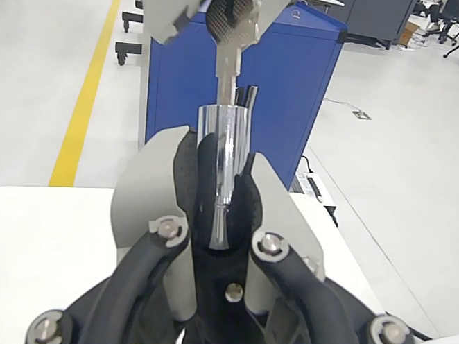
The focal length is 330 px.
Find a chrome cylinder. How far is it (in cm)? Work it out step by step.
Pixel: (228, 123)
Edge pixels: (219, 250), (224, 105)
Apparent size = √((224 − 219)² + (250 − 105)²) = 145 px
True size ≈ 4.9 cm
Depth = focal length × true size / apparent size = 330 × 4.9 / 145 = 11.2 cm
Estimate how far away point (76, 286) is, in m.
0.42
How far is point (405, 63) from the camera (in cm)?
405.5
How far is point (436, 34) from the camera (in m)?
5.46
